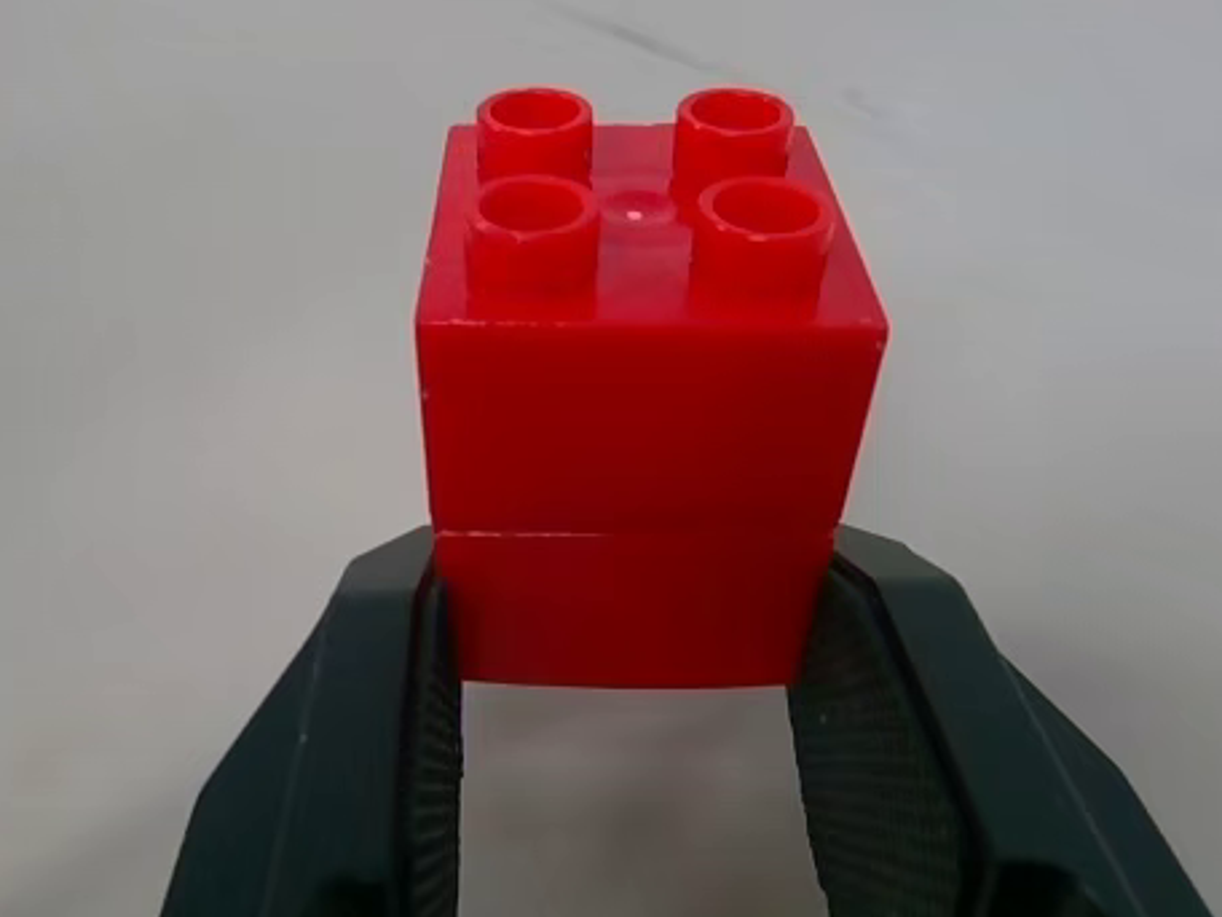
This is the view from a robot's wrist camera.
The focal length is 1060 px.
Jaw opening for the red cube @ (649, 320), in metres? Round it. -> The red cube @ (649, 320): about 0.03 m.
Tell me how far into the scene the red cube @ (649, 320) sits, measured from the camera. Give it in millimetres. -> That's 71 mm.
